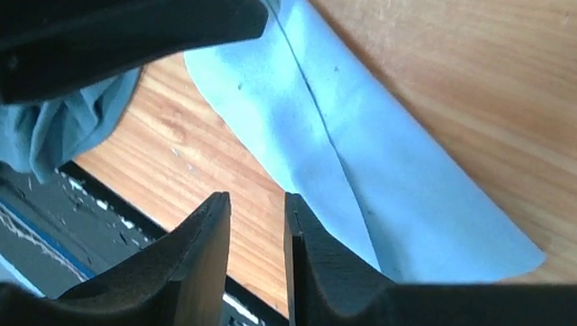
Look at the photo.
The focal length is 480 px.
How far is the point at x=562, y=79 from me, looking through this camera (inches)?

4.8 in

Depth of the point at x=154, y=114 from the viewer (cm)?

21.1 cm

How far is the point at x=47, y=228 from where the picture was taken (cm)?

30.6 cm

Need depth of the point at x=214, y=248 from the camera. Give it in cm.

11.5 cm

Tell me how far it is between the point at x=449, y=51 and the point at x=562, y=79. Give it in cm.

2.9 cm

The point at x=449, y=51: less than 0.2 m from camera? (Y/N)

Y

